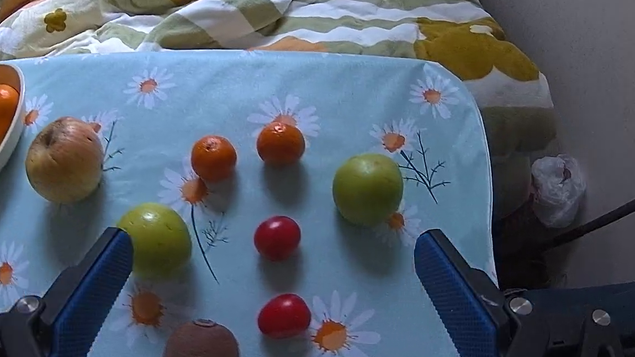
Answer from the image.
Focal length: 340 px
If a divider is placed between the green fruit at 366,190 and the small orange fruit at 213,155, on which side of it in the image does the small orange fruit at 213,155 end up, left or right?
Left

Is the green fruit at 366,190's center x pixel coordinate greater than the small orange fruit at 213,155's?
Yes

